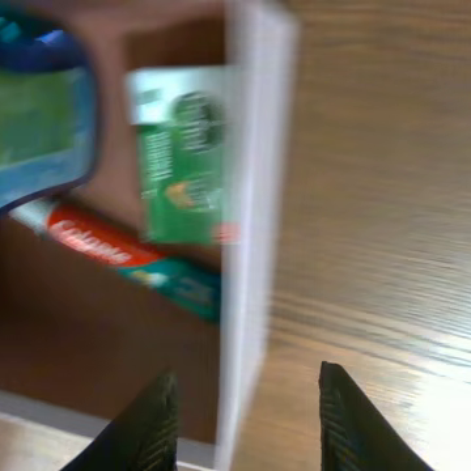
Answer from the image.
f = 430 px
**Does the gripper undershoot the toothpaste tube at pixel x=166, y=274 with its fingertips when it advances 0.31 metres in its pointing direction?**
no

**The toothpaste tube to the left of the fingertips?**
yes

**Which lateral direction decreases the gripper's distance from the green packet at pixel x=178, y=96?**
left

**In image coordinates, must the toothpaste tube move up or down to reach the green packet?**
up

